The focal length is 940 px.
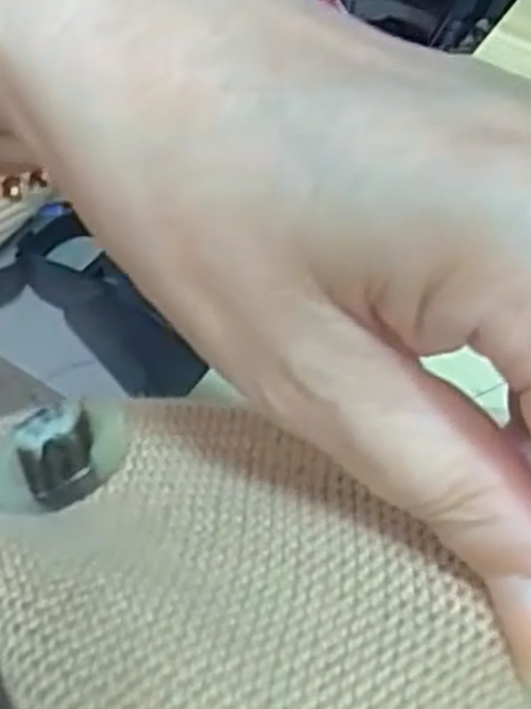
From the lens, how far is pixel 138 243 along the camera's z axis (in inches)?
5.36

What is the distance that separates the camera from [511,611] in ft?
0.466

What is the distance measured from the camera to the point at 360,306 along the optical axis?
0.127 meters

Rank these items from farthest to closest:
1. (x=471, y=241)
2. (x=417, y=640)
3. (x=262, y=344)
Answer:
1. (x=417, y=640)
2. (x=262, y=344)
3. (x=471, y=241)

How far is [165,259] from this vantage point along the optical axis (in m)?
0.134

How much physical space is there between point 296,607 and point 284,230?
2.48 inches

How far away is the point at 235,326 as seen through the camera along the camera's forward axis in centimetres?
13.3

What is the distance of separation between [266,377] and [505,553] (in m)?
0.043

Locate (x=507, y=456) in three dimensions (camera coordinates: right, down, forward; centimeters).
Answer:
(3.5, 1.5, 13.8)

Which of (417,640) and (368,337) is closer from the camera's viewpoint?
(368,337)

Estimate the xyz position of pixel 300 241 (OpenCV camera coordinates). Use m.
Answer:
(0.005, -0.015, 0.122)

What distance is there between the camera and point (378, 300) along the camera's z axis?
0.124 m

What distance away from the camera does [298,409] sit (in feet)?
0.449

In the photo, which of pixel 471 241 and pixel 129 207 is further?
pixel 129 207

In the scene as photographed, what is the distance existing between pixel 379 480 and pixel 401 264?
37mm

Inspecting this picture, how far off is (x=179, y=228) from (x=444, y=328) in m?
0.039

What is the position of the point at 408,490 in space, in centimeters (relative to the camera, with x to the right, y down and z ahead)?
(2.1, 2.0, 13.8)

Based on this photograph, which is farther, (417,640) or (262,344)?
(417,640)

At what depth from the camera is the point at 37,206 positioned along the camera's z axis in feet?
1.937

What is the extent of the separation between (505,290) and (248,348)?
0.039 metres

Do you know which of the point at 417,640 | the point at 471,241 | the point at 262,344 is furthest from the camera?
the point at 417,640

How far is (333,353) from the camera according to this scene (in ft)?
0.432

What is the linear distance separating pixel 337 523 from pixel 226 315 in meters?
0.043
